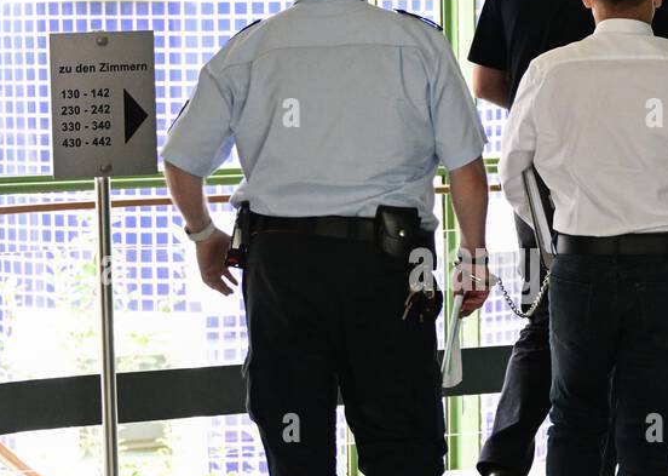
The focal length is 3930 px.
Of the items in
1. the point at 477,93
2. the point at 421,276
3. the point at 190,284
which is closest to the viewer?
the point at 421,276

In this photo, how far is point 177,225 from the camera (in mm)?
13078

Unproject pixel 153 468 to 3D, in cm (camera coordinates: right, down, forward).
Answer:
(-56, 71, 1219)

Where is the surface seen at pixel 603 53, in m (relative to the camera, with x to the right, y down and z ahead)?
(0.53, -0.36, 7.79)

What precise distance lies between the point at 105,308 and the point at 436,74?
10.7 ft

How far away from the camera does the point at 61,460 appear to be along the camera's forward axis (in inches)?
491

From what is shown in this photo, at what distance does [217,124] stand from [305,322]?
44cm

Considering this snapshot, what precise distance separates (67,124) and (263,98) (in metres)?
3.15

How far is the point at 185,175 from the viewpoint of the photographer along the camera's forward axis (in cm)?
792

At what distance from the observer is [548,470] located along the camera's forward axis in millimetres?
8363

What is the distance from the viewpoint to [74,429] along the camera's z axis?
40.0 ft

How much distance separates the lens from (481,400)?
1370 centimetres

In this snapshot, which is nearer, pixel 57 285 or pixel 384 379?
pixel 384 379

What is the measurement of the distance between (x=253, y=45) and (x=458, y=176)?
497mm

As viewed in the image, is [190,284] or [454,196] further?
[190,284]

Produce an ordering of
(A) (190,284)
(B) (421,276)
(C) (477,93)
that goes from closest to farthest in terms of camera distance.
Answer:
(B) (421,276)
(C) (477,93)
(A) (190,284)

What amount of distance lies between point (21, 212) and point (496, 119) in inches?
146

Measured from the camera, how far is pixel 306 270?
7621 millimetres

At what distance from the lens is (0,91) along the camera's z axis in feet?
46.5

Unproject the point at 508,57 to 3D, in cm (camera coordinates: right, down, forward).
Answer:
(42, -44, 955)

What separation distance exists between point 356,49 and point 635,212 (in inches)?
25.2

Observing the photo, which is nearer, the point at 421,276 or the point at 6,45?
the point at 421,276

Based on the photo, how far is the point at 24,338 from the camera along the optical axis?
12.6 meters
